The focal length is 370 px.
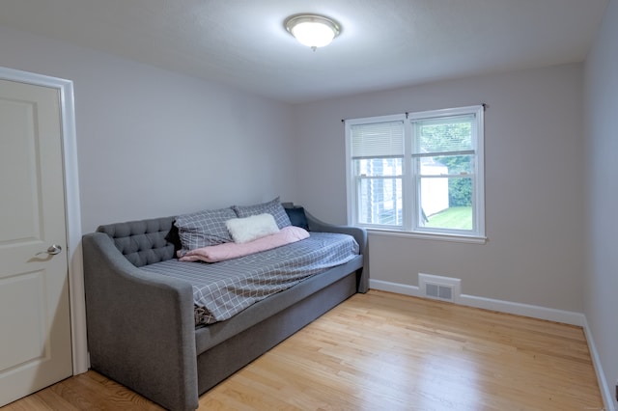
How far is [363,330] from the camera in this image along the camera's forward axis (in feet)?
10.4

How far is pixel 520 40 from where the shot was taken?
2.61 m

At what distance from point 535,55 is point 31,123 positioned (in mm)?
3701

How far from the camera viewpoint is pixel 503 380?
7.72ft

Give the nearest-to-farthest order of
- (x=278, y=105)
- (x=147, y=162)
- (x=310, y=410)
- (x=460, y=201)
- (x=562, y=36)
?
(x=310, y=410), (x=562, y=36), (x=147, y=162), (x=460, y=201), (x=278, y=105)

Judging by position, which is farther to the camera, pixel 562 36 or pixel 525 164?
pixel 525 164

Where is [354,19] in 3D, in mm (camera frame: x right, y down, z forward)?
(283, -1148, 2258)

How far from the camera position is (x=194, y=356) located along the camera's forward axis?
2062 mm

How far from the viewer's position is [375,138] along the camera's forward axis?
4.24 m

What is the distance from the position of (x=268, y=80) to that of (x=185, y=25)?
1.35 m

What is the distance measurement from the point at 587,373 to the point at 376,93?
10.3 ft

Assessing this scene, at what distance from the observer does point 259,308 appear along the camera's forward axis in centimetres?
258

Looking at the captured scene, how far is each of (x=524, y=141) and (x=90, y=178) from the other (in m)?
3.65

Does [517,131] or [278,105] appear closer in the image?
[517,131]

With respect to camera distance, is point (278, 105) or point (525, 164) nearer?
point (525, 164)

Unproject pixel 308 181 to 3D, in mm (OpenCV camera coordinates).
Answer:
(-6, -308, 4762)

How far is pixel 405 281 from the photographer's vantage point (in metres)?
4.09

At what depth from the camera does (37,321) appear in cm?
236

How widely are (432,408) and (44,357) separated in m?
2.46

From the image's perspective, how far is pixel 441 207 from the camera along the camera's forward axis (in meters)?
3.89

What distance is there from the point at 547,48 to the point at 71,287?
12.7ft

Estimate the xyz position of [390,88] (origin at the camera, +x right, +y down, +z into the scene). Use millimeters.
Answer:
(891, -1281, 3990)

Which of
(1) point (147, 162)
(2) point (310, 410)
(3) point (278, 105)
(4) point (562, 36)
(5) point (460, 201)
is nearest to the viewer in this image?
(2) point (310, 410)
